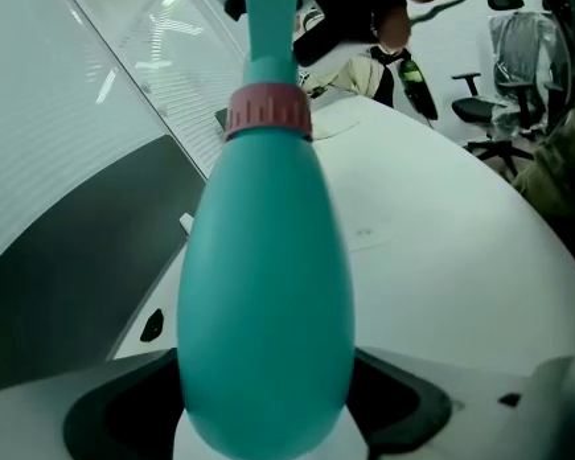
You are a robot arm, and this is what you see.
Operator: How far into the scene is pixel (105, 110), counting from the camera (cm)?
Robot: 34.7cm.
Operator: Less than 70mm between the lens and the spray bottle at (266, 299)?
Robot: Yep.
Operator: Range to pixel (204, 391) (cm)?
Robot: 5.7cm.
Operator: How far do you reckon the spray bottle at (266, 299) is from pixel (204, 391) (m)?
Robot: 0.046m.
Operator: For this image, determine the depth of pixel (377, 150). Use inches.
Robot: 14.3in.
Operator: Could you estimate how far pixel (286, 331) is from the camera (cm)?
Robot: 5.9cm.
